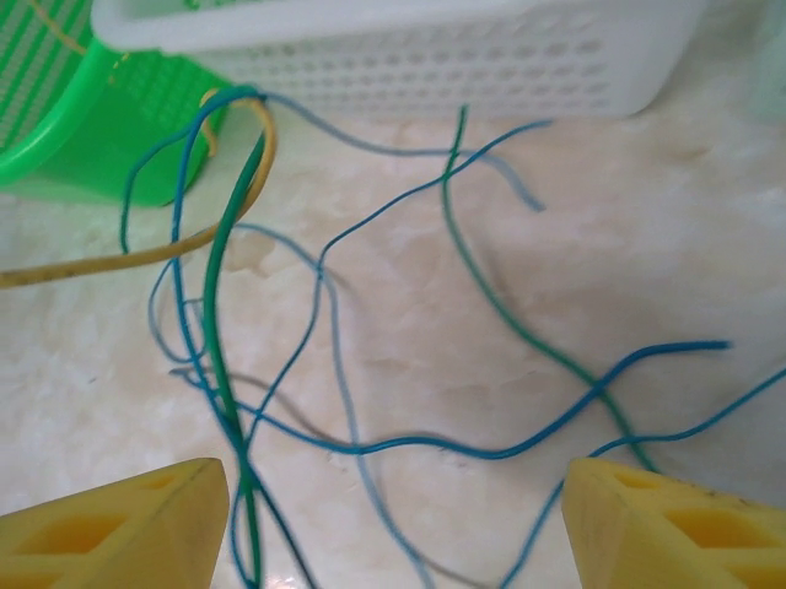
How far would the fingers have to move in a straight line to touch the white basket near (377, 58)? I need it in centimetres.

roughly 15.9 centimeters

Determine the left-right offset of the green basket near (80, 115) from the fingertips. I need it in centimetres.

left by 13.9 centimeters

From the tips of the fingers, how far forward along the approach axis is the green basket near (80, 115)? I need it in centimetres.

roughly 15.9 centimeters

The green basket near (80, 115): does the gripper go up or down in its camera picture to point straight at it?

up

